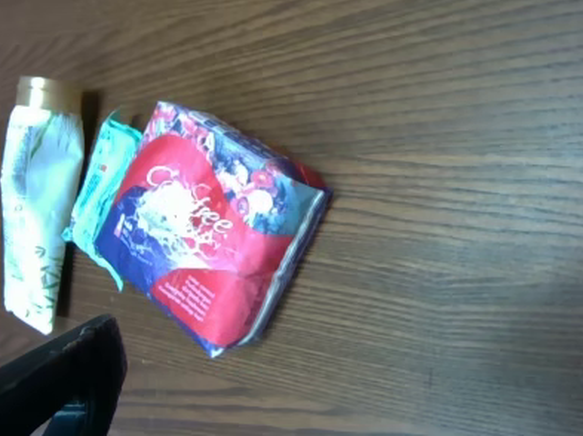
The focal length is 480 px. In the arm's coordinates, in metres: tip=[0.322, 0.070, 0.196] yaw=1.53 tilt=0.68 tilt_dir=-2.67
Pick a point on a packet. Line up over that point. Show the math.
Packet: at (214, 215)
Going straight down, the gripper lands at: (483, 274)
Gap right in the image ≈ -0.151 m
Gap up in the image ≈ 0.034 m
Image right, in the arm's axes = (cos(yaw), sin(yaw)) = (cos(1.53), sin(1.53)) = (0.041, 0.999)
Image up, in the arm's axes = (-sin(yaw), cos(yaw)) = (-0.999, 0.041)
Move = gap right × image right + gap up × image up = -0.151 × (0.041, 0.999) + 0.034 × (-0.999, 0.041) = (-0.040, -0.149) m
New position = tip + move = (0.322, 0.070) + (-0.040, -0.149) = (0.282, -0.079) m
Length of the move = √((-0.040)² + (-0.149)²) = 0.154 m
Lined up already (within 0.02 m)? 0.154 ≥ 0.02, so no
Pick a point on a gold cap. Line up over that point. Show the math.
Gold cap: at (46, 94)
Going straight down, the gripper lands at: (483, 274)
Gap right in the image ≈ -0.344 m
Gap up in the image ≈ 0.139 m
Image right, in the arm's axes = (cos(yaw), sin(yaw)) = (cos(1.53), sin(1.53)) = (0.041, 0.999)
Image up, in the arm's axes = (-sin(yaw), cos(yaw)) = (-0.999, 0.041)
Move = gap right × image right + gap up × image up = -0.344 × (0.041, 0.999) + 0.139 × (-0.999, 0.041) = (-0.153, -0.338) m
New position = tip + move = (0.322, 0.070) + (-0.153, -0.338) = (0.169, -0.268) m
Length of the move = √((-0.153)² + (-0.338)²) = 0.371 m
Lined up already (within 0.02 m)? 0.371 ≥ 0.02, so no
